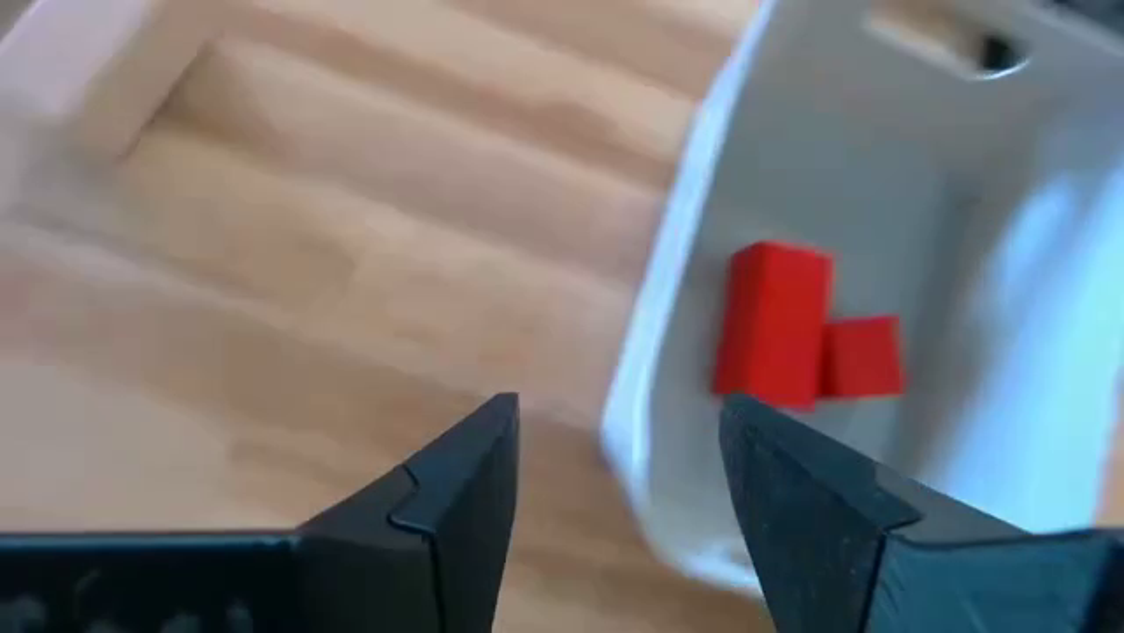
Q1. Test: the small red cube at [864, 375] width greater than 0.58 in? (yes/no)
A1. yes

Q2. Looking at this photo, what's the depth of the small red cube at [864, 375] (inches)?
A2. approx. 9 in

